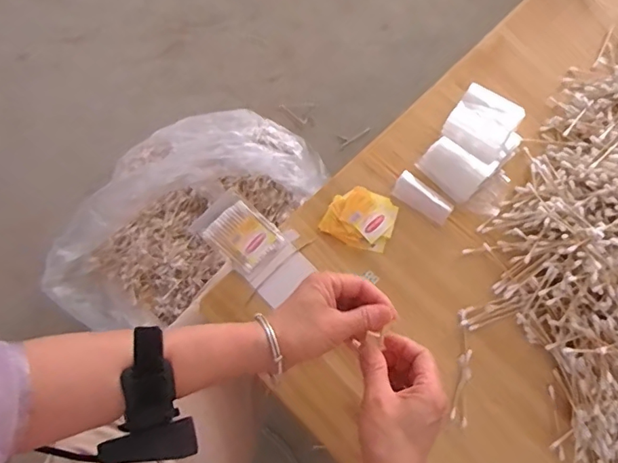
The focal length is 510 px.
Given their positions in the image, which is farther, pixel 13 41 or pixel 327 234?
pixel 13 41

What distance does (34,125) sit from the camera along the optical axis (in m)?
1.275

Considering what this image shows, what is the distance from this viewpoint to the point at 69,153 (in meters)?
1.271

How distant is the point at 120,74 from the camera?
48.59 inches

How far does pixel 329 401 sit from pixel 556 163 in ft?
1.163

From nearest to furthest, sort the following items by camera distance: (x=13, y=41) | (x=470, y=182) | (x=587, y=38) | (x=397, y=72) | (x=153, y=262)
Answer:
(x=470, y=182), (x=587, y=38), (x=153, y=262), (x=397, y=72), (x=13, y=41)

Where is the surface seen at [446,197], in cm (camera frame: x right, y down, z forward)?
(15.0, -3.7, 54.3)

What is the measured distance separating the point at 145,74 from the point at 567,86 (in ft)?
3.055

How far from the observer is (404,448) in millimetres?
366

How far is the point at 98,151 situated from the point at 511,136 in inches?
40.16

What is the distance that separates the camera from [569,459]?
0.461 meters

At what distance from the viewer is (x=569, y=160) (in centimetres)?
53.5

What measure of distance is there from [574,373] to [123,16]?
125.0cm

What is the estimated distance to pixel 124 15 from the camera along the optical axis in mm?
1260

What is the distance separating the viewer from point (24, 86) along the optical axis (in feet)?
4.166

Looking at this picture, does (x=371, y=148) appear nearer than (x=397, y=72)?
Yes

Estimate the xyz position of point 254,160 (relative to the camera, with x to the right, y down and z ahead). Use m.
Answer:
(-0.098, -0.126, 0.909)

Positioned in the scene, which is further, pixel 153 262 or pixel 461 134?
pixel 153 262

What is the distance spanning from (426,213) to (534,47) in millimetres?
258

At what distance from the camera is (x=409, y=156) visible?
0.560m

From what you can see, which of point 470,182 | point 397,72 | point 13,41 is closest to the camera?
point 470,182

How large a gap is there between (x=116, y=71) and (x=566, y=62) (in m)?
1.036

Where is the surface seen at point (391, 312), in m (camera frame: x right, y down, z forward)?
(0.069, 0.067, 0.415)
